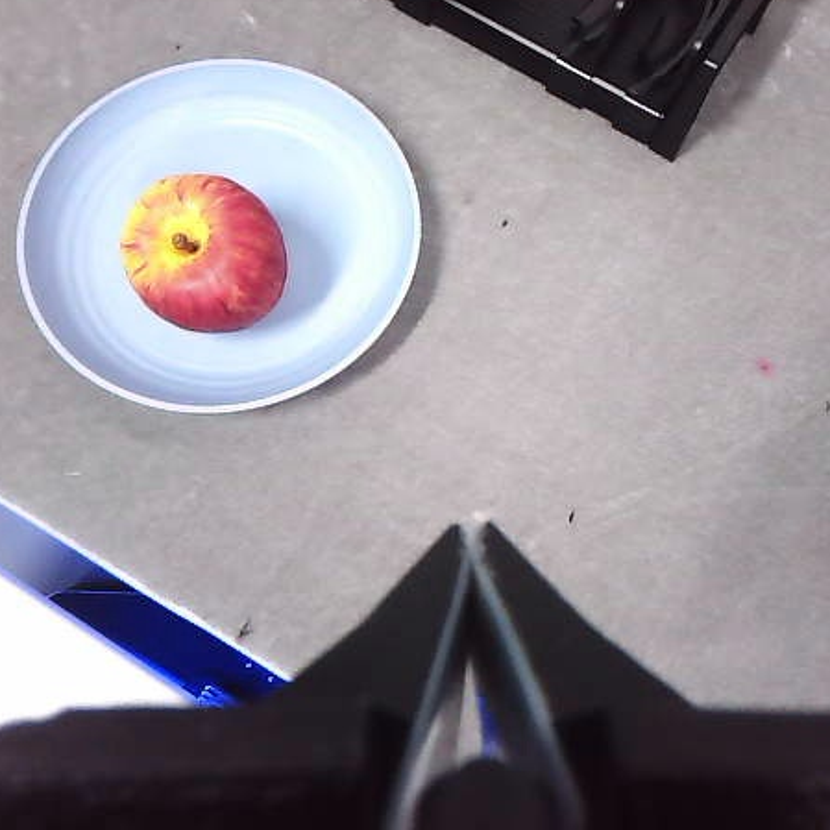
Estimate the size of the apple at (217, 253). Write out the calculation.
Real span ≈ 7.1 cm
Opposite edges: (122, 253), (285, 253)
Span in pixels = 285 − 122 = 163 px
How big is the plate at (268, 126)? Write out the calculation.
Real span ≈ 19.6 cm
Opposite edges: (19, 235), (418, 235)
Span in pixels = 418 − 19 = 399 px
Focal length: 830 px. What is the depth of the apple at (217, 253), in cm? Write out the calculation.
Depth = focal length × real span ÷ span in pixels = 830 × 7.1 ÷ 163 = 36.2 cm
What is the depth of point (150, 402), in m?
0.39
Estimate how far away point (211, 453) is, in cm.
40.8
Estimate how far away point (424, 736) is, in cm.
8.4
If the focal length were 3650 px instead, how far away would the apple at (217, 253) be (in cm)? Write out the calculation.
Depth = focal length × real span ÷ span in pixels = 3650 × 7.1 ÷ 163 = 159.0 cm
